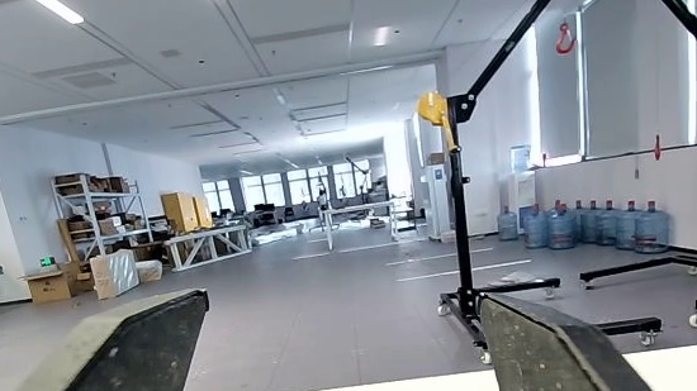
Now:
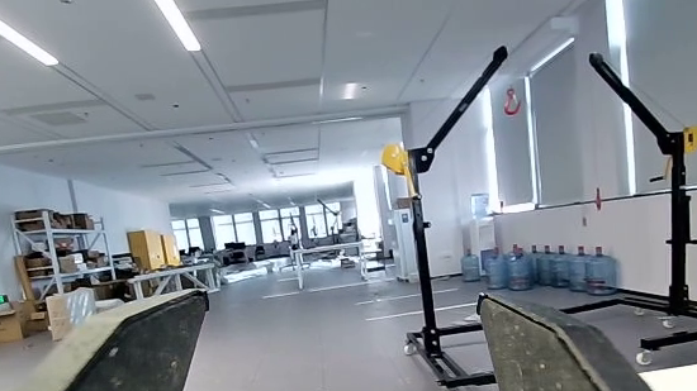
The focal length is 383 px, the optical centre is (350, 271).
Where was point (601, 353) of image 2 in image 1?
on the gripper
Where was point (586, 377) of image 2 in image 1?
on the gripper
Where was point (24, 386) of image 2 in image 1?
on the gripper
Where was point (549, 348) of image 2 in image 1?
on the gripper
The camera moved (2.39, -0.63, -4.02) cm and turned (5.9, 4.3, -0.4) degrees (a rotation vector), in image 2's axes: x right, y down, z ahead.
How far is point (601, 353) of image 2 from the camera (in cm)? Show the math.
Same point in image 1: it moves with the camera, so can't triangulate
Estimated depth ~ 6.0 cm
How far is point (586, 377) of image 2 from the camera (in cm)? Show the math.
Same point in image 1: it moves with the camera, so can't triangulate
Estimated depth ~ 5.7 cm
